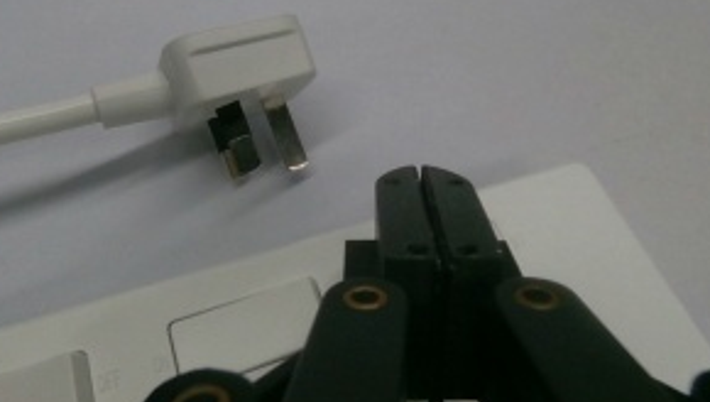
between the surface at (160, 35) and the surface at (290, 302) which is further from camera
surface at (160, 35)
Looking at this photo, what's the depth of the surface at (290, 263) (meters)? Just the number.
0.112
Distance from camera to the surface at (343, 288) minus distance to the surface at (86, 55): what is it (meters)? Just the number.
-0.089
